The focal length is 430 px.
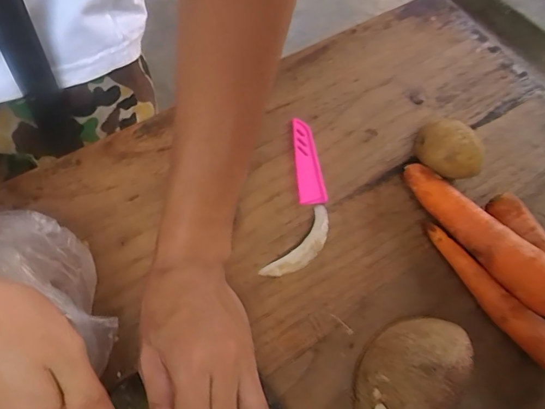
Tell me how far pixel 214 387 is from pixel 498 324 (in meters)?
0.238

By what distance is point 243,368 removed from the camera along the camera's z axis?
0.264 metres

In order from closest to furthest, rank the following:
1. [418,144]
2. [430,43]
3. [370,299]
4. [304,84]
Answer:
[370,299] < [418,144] < [304,84] < [430,43]

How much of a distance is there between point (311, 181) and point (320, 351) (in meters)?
0.150

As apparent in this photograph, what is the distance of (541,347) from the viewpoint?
33.1 centimetres

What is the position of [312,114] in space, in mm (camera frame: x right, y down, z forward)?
(40, -90, 432)

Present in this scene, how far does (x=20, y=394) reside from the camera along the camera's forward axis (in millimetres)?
211

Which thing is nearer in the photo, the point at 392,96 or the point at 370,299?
the point at 370,299

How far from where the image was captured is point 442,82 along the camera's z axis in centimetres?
47.8

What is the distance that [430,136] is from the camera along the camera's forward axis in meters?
0.390

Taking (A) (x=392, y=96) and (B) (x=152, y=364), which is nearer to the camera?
(B) (x=152, y=364)

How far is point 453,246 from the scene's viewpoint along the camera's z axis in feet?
1.223

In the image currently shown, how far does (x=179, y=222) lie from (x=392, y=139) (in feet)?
0.806

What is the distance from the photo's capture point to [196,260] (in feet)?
0.937

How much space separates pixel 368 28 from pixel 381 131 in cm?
14.0

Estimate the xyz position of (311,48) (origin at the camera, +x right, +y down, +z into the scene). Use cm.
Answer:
(4.4, -17.7, 48.6)

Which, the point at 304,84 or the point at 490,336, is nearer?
the point at 490,336

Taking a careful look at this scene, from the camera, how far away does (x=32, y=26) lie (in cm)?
34.5

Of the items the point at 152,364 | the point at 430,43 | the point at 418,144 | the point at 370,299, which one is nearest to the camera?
the point at 152,364

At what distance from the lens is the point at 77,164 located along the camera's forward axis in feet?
1.210

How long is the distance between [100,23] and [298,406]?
37.9cm

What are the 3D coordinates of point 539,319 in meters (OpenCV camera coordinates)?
(0.209, 0.090, 0.342)

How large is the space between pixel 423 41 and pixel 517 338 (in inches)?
13.20
